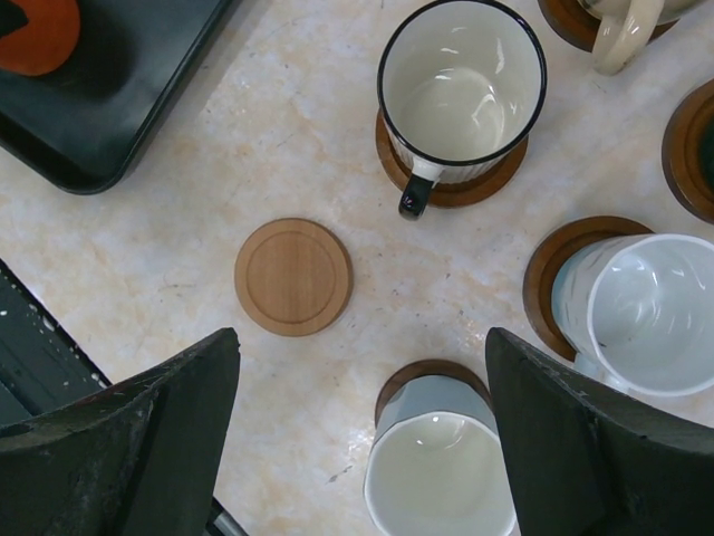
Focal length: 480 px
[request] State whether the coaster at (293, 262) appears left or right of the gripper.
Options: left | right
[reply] left
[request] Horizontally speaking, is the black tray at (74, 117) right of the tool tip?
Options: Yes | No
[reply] No
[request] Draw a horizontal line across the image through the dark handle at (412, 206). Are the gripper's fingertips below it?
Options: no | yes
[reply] yes
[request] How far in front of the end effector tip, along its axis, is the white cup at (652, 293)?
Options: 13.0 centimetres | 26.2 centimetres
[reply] 13.0 centimetres
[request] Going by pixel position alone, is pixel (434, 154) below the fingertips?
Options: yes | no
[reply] no
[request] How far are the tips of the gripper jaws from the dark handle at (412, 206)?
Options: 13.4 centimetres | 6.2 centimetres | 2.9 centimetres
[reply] 13.4 centimetres
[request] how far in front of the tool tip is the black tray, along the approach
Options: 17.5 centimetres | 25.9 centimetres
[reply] 25.9 centimetres
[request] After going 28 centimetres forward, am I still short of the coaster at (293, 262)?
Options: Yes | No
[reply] No
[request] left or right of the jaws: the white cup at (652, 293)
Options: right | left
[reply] right
